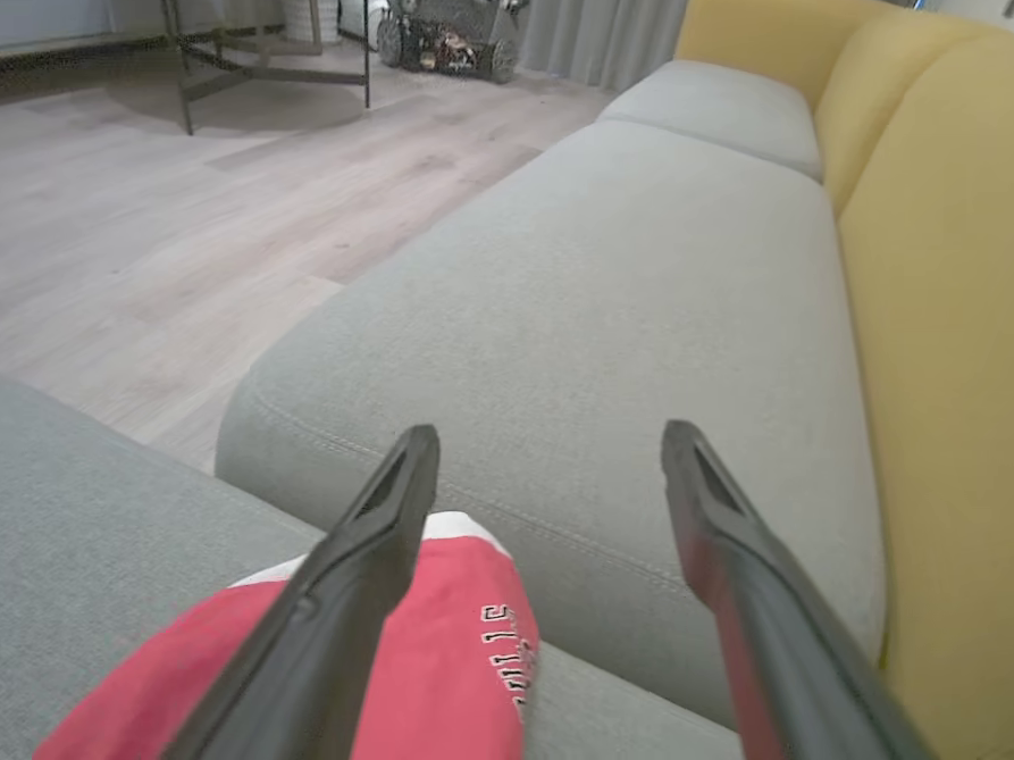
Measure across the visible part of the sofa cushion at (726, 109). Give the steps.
Physical size: about 50.8 cm
Edges: (636, 85), (814, 134)
Apparent size = sqrt((814 - 636)^2 + (134 - 85)^2) = 185 px
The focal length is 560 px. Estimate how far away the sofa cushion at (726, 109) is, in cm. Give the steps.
Distance = focal length * physical size / apparent size = 560 * 50.8 / 185 = 153.8 cm
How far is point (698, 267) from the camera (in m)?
0.67
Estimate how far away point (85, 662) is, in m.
0.24
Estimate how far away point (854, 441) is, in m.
0.51
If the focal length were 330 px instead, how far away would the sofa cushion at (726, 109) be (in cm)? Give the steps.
Distance = focal length * physical size / apparent size = 330 * 50.8 / 185 = 90.6 cm
